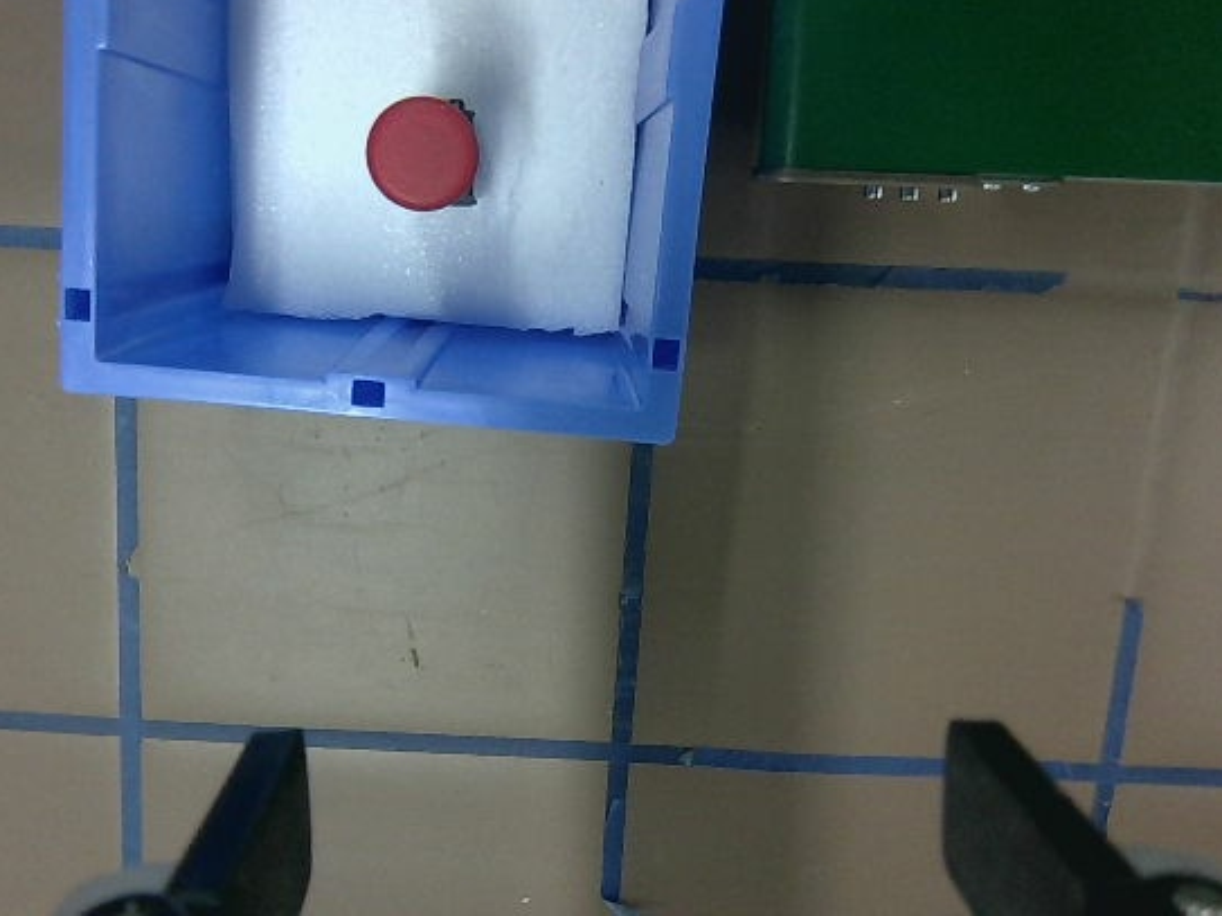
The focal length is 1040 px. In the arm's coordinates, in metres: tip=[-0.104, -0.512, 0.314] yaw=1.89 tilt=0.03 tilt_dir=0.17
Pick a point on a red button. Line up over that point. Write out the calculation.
Red button: at (424, 156)
Going straight down, the gripper lands at: (572, 405)
Offset right in the picture ≈ -0.051 m
Offset up in the picture ≈ 0.105 m
Picture right, in the arm's axes = (cos(yaw), sin(yaw)) = (cos(1.89), sin(1.89)) = (-0.314, 0.949)
Picture up, in the arm's axes = (-sin(yaw), cos(yaw)) = (-0.949, -0.314)
Move = offset right × picture right + offset up × picture up = -0.051 × (-0.314, 0.949) + 0.105 × (-0.949, -0.314) = (-0.084, -0.081) m
New position = tip + move = (-0.104, -0.512) + (-0.084, -0.081) = (-0.188, -0.593) m
Distance to move = √((-0.084)² + (-0.081)²) = 0.117 m
Lined up to begin with (within 0.02 m)? 0.117 ≥ 0.02, so no
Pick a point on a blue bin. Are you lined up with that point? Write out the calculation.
Blue bin: at (149, 331)
Going straight down, the gripper lands at: (572, 405)
Offset right in the picture ≈ -0.152 m
Offset up in the picture ≈ 0.046 m
Picture right, in the arm's axes = (cos(yaw), sin(yaw)) = (cos(1.89), sin(1.89)) = (-0.314, 0.949)
Picture up, in the arm's axes = (-sin(yaw), cos(yaw)) = (-0.949, -0.314)
Move = offset right × picture right + offset up × picture up = -0.152 × (-0.314, 0.949) + 0.046 × (-0.949, -0.314) = (0.004, -0.159) m
New position = tip + move = (-0.104, -0.512) + (0.004, -0.159) = (-0.100, -0.671) m
Distance to move = √(0.004² + (-0.159)²) = 0.159 m
Lined up (within 0.02 m)? 0.159 ≥ 0.02, so no
